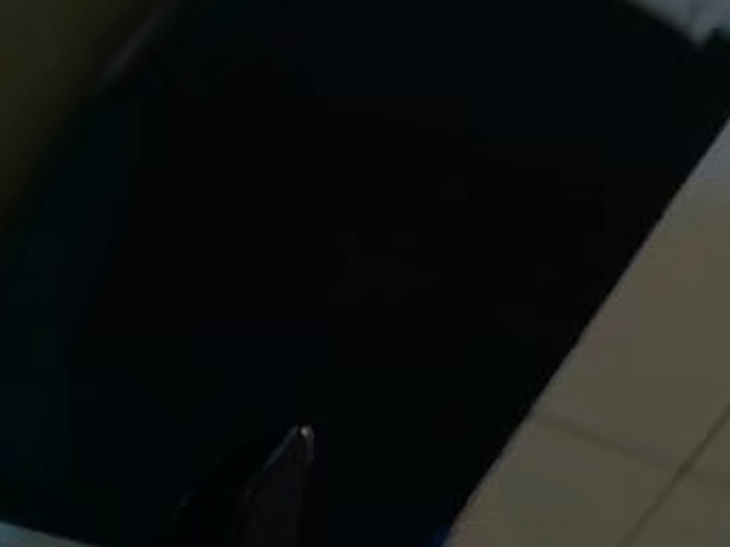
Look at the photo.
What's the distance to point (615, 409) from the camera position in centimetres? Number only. 83.7
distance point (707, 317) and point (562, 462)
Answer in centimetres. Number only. 20.7
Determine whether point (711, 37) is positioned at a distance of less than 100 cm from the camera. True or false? true
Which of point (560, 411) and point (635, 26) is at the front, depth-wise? point (635, 26)
